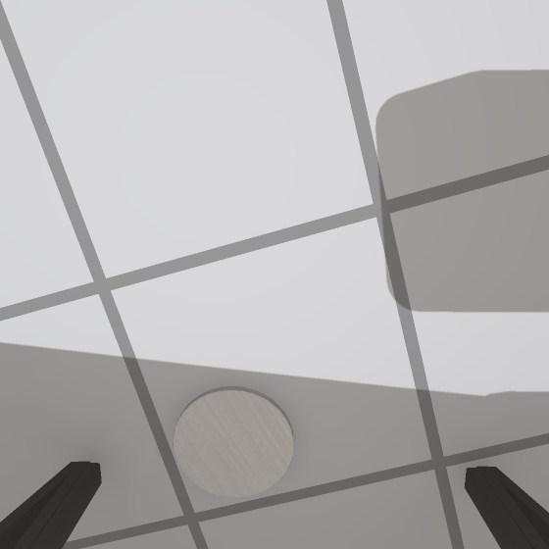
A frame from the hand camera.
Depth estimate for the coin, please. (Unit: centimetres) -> 8.6 cm
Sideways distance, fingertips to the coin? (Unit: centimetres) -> 1.0 cm left
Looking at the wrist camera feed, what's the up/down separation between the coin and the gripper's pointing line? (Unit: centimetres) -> 0.7 cm up
